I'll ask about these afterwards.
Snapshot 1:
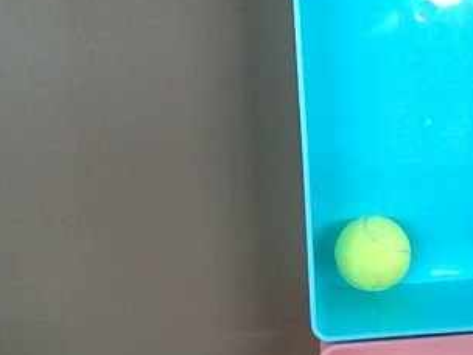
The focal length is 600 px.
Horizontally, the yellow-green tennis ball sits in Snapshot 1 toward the right.
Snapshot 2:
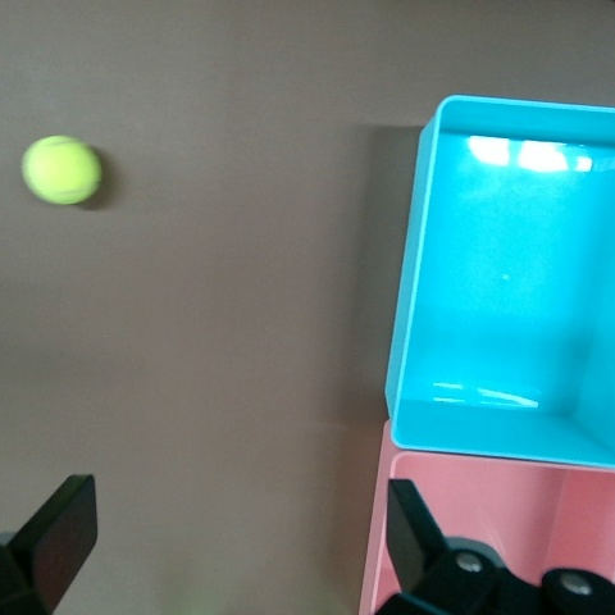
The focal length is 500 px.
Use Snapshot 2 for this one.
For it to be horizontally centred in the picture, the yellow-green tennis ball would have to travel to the right.
